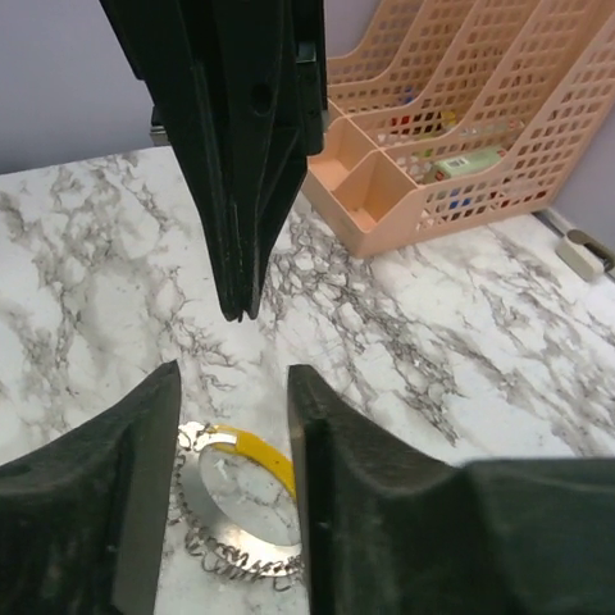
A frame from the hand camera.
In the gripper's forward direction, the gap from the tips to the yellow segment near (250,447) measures 10 cm.
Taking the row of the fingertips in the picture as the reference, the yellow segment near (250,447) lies below it.
